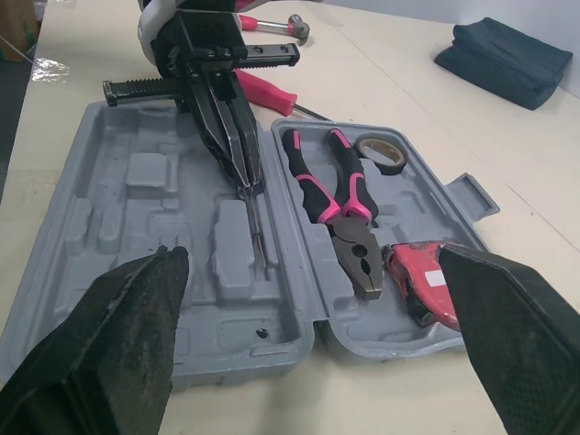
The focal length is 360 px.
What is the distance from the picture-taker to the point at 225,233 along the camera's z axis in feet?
0.64

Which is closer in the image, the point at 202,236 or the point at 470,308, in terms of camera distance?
the point at 470,308

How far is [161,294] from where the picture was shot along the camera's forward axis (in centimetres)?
8.0

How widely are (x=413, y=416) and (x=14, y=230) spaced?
0.708ft

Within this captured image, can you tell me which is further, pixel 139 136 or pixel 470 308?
pixel 139 136

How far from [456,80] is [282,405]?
1.745 ft

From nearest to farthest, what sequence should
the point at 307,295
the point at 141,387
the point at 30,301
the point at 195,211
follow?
the point at 141,387 < the point at 30,301 < the point at 307,295 < the point at 195,211

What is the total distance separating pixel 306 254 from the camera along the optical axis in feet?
0.64

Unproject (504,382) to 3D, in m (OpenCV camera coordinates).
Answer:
(0.043, 0.033, 0.071)

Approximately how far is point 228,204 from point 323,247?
6.0 centimetres

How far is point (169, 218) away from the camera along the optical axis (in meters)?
0.20

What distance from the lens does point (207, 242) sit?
196 mm

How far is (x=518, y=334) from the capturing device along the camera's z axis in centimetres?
6.7

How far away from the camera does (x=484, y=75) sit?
0.52 metres

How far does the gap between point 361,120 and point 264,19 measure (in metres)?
0.28

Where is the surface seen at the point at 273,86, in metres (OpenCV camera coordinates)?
(-0.017, -0.124, 0.339)

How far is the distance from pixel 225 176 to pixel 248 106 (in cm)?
4.8

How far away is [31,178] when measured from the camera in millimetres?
212

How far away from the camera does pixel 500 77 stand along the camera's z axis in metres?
0.51

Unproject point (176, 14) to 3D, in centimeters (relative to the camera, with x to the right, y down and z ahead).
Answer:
(-6.4, -11.4, 20.1)

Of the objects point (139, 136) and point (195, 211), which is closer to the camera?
point (195, 211)

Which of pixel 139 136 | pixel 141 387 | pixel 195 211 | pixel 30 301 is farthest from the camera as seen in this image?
pixel 139 136

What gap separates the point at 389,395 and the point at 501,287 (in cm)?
11.6
